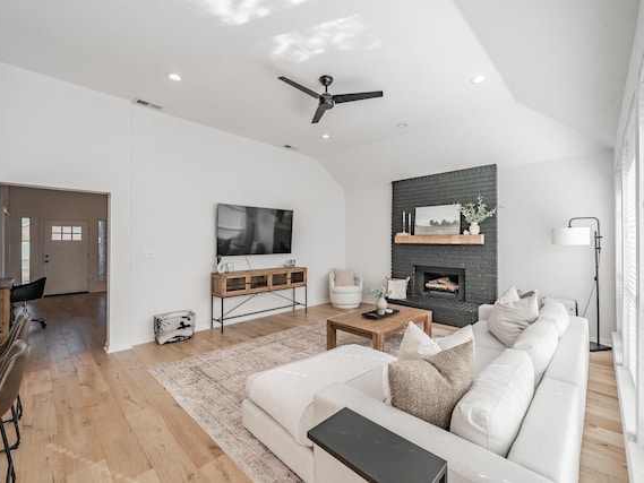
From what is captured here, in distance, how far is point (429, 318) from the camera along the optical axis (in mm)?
3901

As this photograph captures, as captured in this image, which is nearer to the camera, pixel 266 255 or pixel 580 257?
pixel 580 257

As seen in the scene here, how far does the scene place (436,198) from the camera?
553 cm

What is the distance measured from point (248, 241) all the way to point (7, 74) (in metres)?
3.18

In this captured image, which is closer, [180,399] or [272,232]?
[180,399]

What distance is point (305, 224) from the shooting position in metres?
6.13

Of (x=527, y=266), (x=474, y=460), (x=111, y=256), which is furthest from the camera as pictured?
(x=527, y=266)

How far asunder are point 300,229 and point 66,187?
351 cm

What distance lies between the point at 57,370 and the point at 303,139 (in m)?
4.26

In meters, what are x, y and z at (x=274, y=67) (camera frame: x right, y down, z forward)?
(-0.45, -1.67, 3.01)

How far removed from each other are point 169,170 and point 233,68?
74.9 inches

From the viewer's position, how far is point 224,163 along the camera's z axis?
4.89 metres

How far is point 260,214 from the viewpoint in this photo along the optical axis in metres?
5.19

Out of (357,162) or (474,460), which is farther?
(357,162)

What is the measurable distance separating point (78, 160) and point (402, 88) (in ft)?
12.2

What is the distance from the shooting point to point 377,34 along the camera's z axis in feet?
8.22

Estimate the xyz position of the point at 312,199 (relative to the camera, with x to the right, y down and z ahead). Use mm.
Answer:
(-177, -841, 6281)

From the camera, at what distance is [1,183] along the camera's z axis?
10.5 feet

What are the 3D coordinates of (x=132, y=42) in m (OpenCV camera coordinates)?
(-1.62, -1.71, 2.71)

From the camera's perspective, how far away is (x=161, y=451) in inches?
78.9

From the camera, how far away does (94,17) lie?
241cm

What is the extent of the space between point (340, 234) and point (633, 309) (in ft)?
16.4

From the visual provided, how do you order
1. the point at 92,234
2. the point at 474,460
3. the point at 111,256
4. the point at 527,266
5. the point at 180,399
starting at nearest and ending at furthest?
the point at 474,460, the point at 180,399, the point at 111,256, the point at 527,266, the point at 92,234
